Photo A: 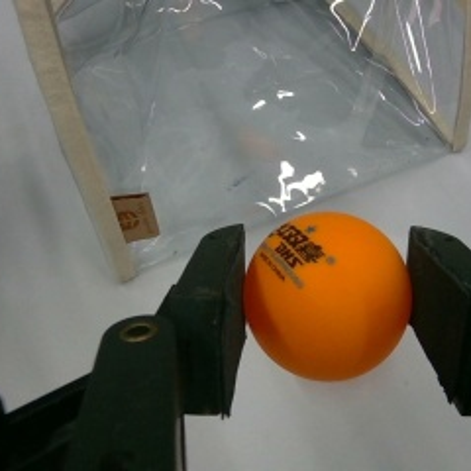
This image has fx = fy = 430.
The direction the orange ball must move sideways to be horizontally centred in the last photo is left.
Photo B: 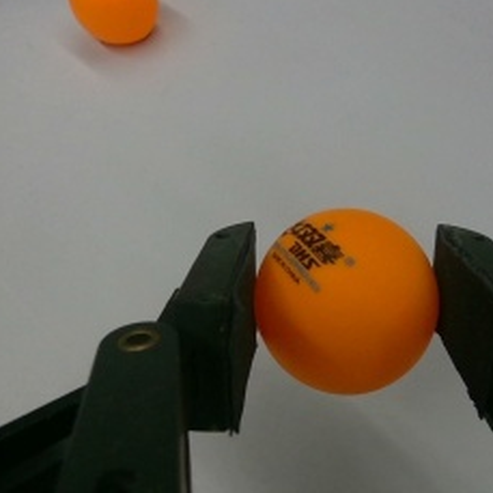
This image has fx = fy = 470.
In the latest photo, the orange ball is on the right.
